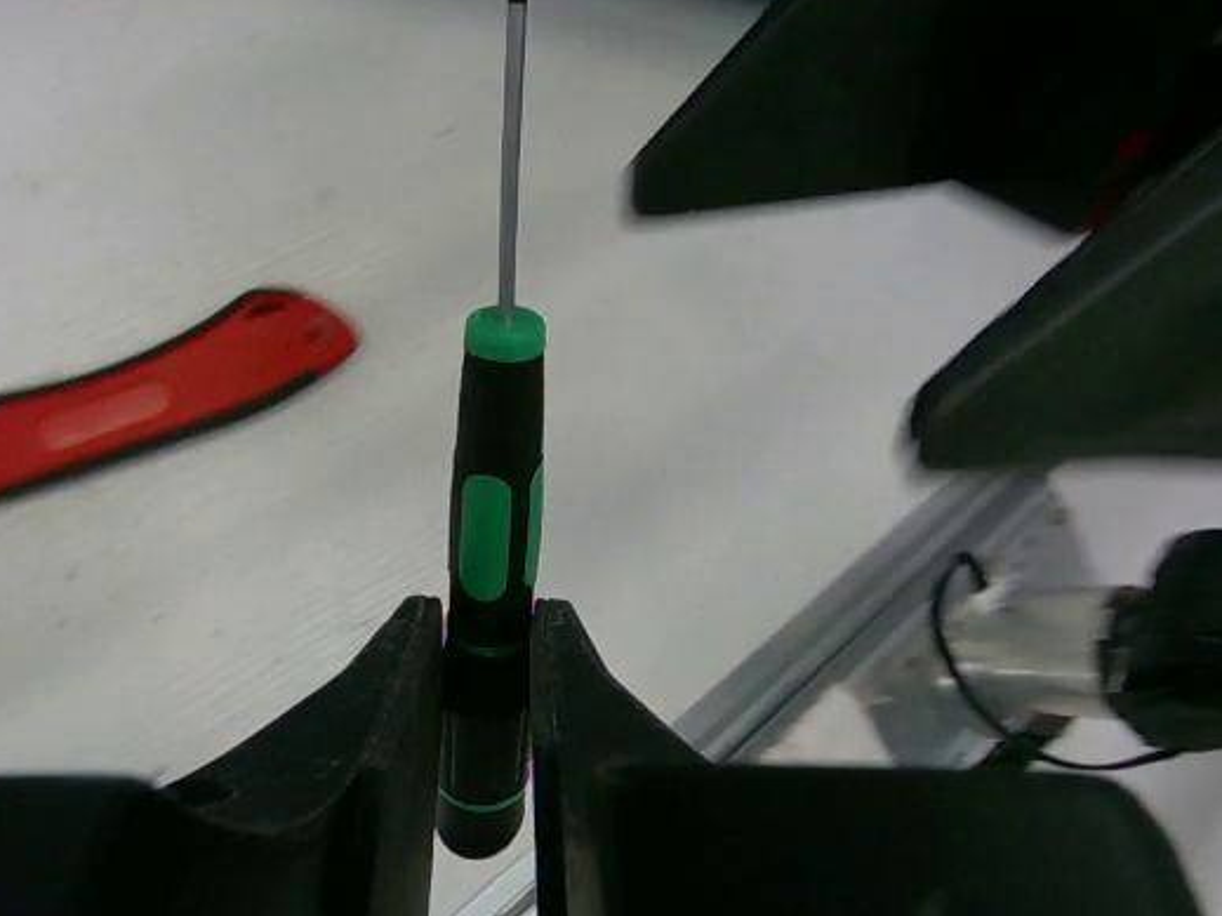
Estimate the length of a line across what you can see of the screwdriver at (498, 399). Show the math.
Real size ≈ 1.1 cm
Endpoints: (461, 398), (543, 402)
Size in the image = sqrt((543 - 461)^2 + (402 - 398)^2) = 82 px
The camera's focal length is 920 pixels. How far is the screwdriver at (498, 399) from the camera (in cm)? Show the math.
Distance = focal length * real size / size in the image = 920 * 1.1 / 82 = 12.3 cm
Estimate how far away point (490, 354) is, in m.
0.12
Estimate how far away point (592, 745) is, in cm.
8.6
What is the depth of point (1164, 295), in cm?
12.1
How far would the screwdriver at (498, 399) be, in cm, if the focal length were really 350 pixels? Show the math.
Distance = focal length * real size / size in the image = 350 * 1.1 / 82 = 4.7 cm
